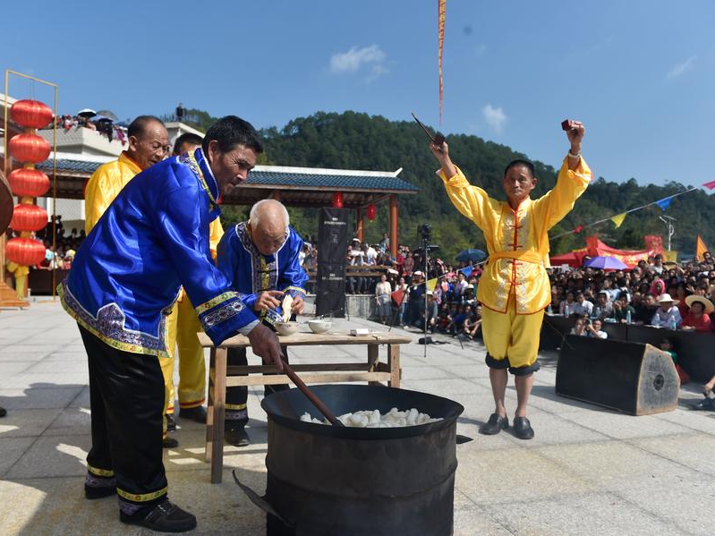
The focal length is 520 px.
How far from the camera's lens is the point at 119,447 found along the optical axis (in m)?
2.14

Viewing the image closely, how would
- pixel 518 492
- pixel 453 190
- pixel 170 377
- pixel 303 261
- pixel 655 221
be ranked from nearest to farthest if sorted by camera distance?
1. pixel 518 492
2. pixel 170 377
3. pixel 453 190
4. pixel 303 261
5. pixel 655 221

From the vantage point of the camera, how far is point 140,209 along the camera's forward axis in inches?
84.0

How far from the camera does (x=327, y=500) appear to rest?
177 centimetres

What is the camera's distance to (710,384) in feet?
16.6

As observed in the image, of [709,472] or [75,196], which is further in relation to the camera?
[75,196]

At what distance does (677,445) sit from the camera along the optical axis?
3556mm

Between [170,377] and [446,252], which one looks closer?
[170,377]

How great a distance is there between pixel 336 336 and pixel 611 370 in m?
2.75

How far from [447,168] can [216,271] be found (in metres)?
2.26

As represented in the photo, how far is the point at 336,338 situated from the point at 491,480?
113 centimetres

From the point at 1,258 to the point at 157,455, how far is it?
12.8 metres

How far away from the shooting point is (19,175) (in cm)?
1176

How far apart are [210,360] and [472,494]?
63.3 inches

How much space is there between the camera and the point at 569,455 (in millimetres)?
3274

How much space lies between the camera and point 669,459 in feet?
10.7

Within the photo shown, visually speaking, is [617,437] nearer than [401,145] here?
Yes

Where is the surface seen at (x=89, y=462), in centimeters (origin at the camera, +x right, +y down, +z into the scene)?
(-127, 92, 246)

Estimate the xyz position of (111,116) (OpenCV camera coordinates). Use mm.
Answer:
(-8700, -5345, 18278)

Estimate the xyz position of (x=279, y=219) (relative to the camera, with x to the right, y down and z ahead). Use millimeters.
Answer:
(-460, -285, 3083)

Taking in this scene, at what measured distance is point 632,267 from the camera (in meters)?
17.8

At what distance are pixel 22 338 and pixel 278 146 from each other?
53907mm

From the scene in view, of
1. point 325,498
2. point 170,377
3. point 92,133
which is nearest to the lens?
point 325,498
